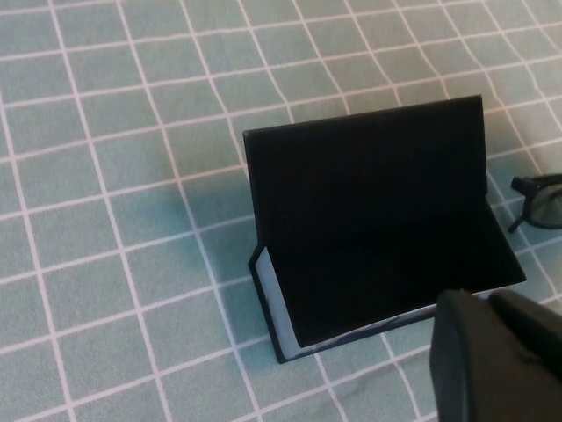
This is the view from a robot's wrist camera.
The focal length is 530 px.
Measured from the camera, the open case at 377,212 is 0.328 m away.
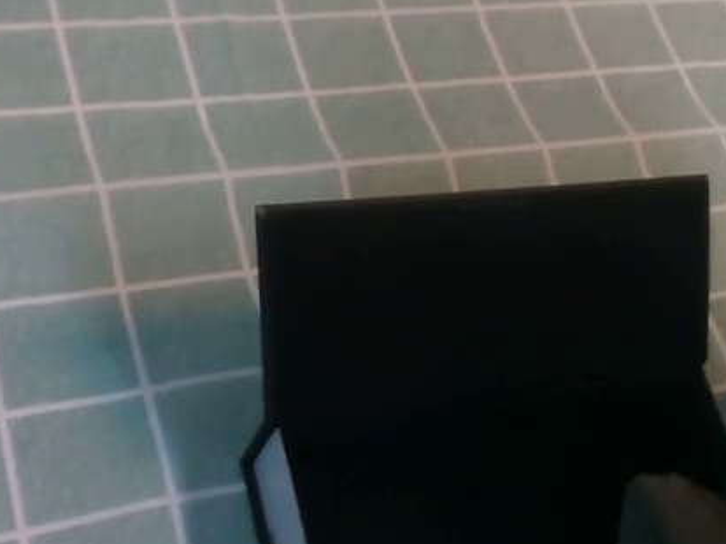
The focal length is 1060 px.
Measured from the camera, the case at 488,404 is 0.347 m away.
